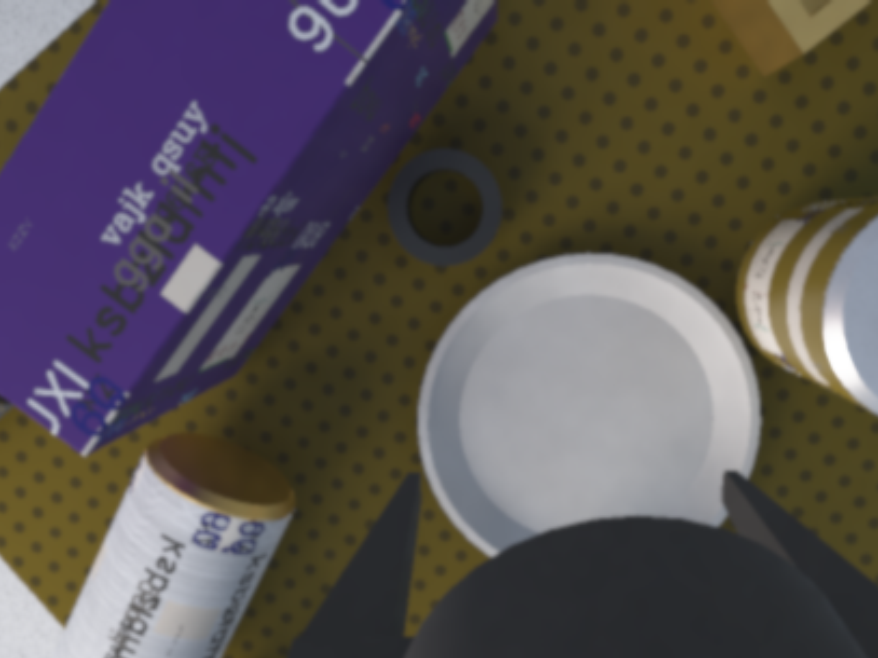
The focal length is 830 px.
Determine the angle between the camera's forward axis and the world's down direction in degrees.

8

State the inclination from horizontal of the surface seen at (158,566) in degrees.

4

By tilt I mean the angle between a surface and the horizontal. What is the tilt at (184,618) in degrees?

28

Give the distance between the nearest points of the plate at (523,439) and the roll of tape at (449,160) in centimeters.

1.4

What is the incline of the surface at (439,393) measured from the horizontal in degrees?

33

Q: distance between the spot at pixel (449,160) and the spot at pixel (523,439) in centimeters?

12.6

